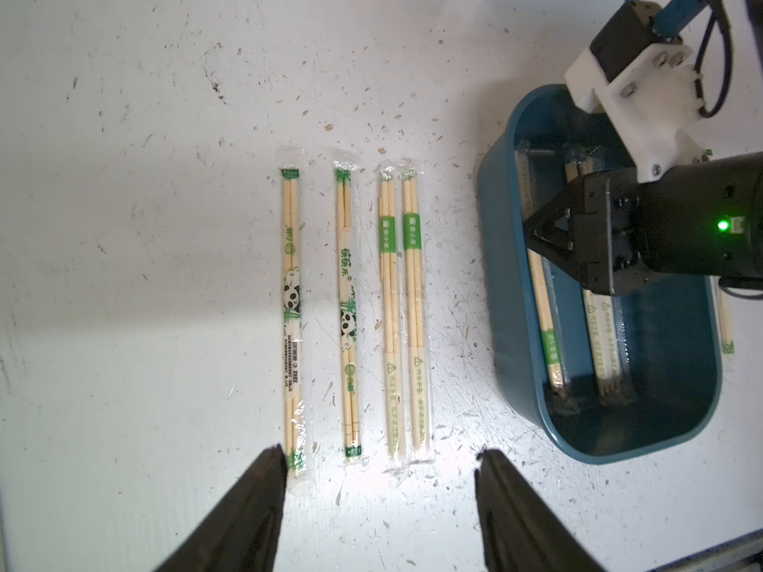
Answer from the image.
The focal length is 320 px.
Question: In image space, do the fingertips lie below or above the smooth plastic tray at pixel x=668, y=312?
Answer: below

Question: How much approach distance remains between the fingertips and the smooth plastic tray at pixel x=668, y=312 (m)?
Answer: 0.17

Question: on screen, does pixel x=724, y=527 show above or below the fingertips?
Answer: below

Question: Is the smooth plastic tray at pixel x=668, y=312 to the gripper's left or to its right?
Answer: right

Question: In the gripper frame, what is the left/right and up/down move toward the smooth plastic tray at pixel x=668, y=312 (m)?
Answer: 0.24 right / 0.05 down

